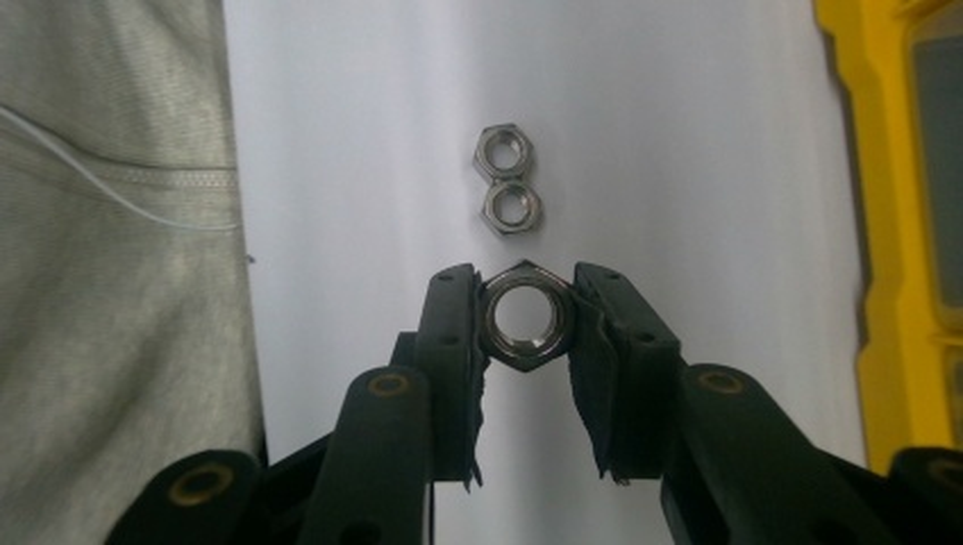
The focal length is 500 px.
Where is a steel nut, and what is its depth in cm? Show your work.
Pixel: (503, 135)
Edges: (475, 154), (532, 154)
Span in pixels = 532 − 475 = 57 px
Actual span ≈ 2.2 cm
Distance = focal length × actual span / span in pixels = 500 × 2.2 / 57 = 19.3 cm
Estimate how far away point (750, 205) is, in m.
0.204
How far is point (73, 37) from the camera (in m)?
0.200
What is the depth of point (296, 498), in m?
0.063
